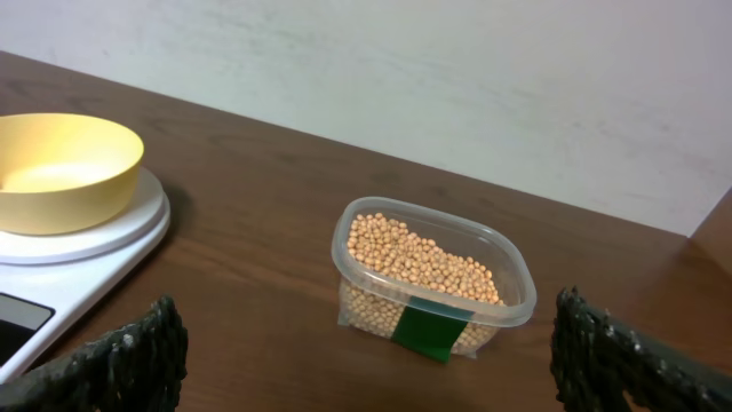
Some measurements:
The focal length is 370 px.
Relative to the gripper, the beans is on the right.
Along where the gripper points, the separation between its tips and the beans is 19.7 cm.
